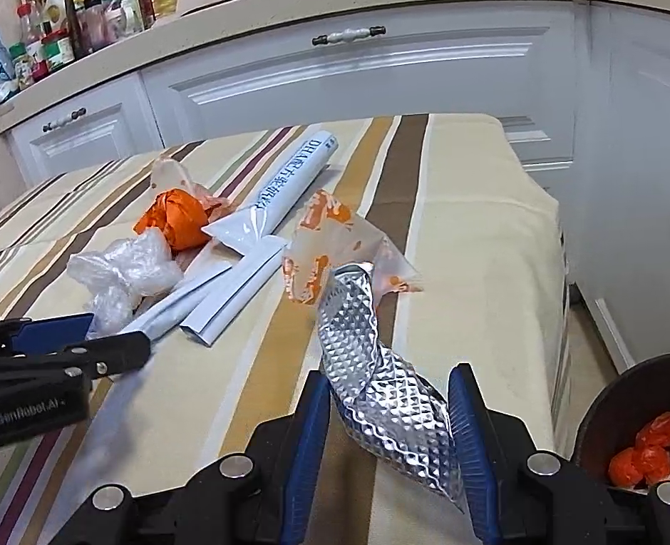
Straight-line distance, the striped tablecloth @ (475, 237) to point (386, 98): 0.54 m.
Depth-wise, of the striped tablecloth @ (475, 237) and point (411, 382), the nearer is point (411, 382).
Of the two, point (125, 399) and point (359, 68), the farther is point (359, 68).
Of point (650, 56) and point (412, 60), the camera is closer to point (650, 56).
